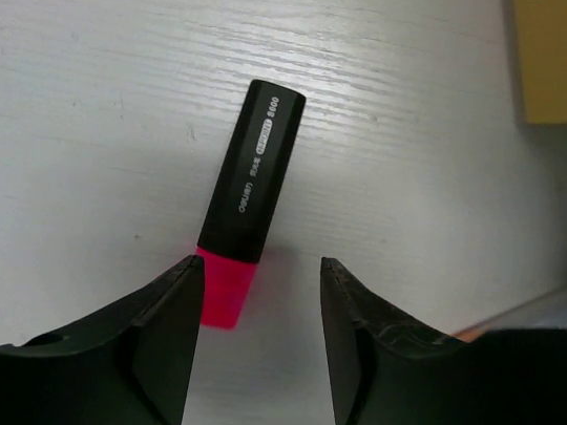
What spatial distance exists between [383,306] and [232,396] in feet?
0.437

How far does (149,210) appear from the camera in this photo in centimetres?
18.3

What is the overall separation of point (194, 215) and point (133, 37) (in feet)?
0.259

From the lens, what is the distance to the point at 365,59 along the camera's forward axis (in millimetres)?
176

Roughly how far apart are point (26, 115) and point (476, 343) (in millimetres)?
194

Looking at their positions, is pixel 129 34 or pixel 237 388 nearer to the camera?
pixel 129 34

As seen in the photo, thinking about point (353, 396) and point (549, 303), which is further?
point (549, 303)

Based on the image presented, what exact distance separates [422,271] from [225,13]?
143mm

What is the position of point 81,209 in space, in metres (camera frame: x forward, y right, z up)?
(0.182, -0.090, 0.001)

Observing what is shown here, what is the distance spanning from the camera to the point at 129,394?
77mm

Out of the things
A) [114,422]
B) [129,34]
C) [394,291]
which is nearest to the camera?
[114,422]

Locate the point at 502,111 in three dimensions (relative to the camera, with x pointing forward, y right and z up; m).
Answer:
(0.182, 0.096, 0.044)

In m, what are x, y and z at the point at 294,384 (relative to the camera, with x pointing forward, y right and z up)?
(0.199, 0.005, -0.084)

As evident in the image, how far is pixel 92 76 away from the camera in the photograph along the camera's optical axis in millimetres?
173

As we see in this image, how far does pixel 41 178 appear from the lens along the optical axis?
0.179 metres

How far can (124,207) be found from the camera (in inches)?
7.17

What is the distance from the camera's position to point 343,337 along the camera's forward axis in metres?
0.094

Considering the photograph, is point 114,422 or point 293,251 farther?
point 293,251

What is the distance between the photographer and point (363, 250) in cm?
18.9

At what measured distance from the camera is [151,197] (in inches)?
7.16

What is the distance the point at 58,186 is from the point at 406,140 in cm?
15.5

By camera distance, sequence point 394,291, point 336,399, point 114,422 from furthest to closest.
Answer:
point 394,291, point 336,399, point 114,422

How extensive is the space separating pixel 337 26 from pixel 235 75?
4.7 centimetres
